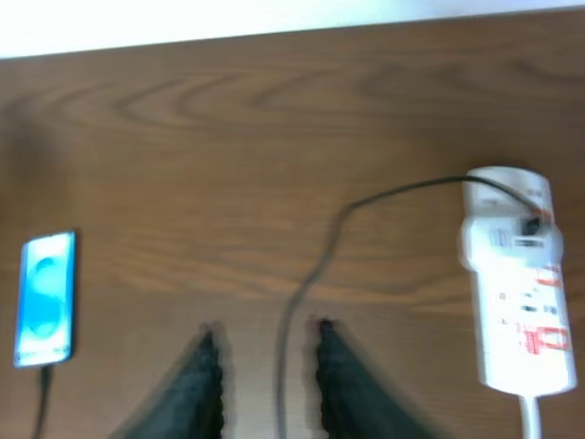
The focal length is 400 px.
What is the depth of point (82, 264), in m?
0.495
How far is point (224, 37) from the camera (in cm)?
54.8
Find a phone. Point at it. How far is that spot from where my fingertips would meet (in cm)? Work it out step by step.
Where the fingertips would meet: at (256, 362), depth ≈ 9.5 cm
Phone: at (48, 266), depth ≈ 49.6 cm
Ahead = object depth − fingertip depth = 49.6 − 9.5 = 40.1 cm
Right of the fingertips ≈ -26.3 cm
Down from the fingertips ≈ 2.7 cm
Total distance = √(ahead² + right² + down²) = √(40.1² + (-26.3)² + 2.7²) = 48.0 cm
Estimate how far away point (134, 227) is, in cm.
49.3
